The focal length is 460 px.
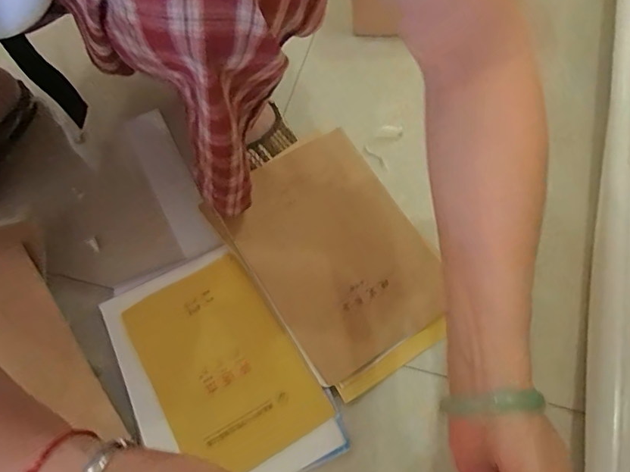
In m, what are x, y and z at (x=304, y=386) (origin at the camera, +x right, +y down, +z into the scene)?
(-0.010, 0.155, 0.466)

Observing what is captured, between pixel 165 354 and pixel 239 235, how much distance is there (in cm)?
15.0

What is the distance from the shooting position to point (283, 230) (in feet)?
1.709

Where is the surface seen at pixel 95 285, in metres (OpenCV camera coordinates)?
(-0.257, 0.058, 0.542)

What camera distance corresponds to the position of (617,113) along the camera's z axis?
0.511 metres

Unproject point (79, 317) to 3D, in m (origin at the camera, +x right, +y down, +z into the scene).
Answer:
(-0.258, 0.090, 0.507)

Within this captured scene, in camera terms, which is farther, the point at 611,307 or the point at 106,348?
the point at 106,348

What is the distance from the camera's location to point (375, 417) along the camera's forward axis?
1.564 ft

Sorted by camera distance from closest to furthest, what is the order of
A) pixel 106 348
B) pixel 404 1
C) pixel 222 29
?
pixel 222 29, pixel 404 1, pixel 106 348

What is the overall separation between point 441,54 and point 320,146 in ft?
0.997

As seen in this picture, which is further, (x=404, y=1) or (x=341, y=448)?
(x=341, y=448)

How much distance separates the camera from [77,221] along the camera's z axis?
22.48 inches

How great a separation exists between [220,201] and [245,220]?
6.7cm

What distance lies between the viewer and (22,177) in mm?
585

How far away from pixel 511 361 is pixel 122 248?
0.473 m

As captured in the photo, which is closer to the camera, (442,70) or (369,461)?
(442,70)

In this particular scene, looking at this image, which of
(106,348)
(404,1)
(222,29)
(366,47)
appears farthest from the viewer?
(366,47)

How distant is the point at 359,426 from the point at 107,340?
0.290 m

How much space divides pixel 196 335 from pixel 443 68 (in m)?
0.367

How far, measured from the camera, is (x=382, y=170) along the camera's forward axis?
0.590 meters

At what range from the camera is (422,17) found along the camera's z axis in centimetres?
26.6

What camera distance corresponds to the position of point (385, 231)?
52.9 cm

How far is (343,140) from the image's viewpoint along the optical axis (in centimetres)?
57.1
